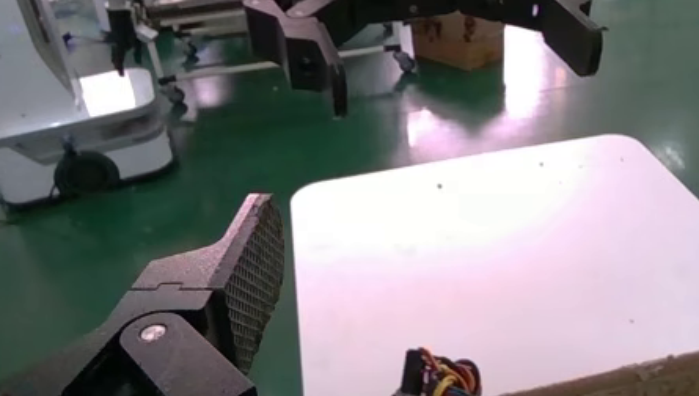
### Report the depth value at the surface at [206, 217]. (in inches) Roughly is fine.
Around 79 in.

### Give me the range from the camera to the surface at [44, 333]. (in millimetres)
Around 1679 mm.

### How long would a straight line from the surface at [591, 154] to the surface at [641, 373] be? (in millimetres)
Around 720 mm.

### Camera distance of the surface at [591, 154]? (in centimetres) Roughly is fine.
Around 102 cm.

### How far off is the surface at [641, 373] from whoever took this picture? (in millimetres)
Around 358 mm.

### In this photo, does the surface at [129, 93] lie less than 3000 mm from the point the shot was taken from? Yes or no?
Yes.

